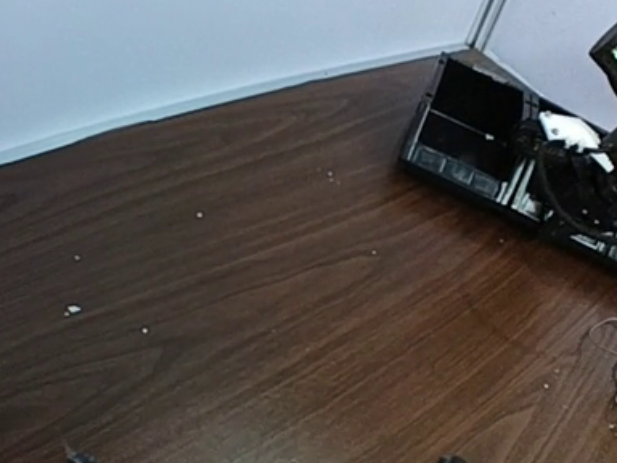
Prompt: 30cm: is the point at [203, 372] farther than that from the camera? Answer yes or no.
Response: yes

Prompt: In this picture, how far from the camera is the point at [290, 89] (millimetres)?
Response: 624mm from the camera.

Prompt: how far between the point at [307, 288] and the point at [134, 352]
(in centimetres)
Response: 15cm or so.

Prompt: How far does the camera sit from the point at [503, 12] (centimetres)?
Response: Roughly 84cm from the viewpoint.

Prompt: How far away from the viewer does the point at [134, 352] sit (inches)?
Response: It's roughly 14in from the lens.

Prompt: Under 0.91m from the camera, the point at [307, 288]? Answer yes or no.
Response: yes

